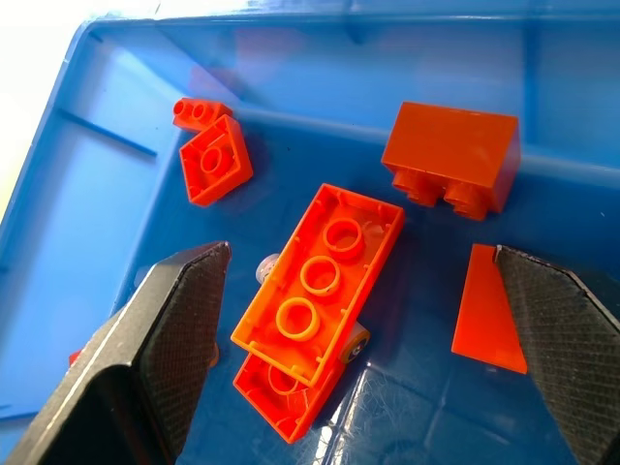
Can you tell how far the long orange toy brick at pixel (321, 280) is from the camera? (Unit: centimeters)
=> 13.5
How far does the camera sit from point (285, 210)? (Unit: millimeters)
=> 171
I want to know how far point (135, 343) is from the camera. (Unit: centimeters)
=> 6.1
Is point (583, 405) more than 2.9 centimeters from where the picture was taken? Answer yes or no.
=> Yes.
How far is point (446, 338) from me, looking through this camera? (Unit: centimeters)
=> 12.3
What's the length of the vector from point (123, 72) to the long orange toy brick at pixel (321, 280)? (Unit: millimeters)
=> 142
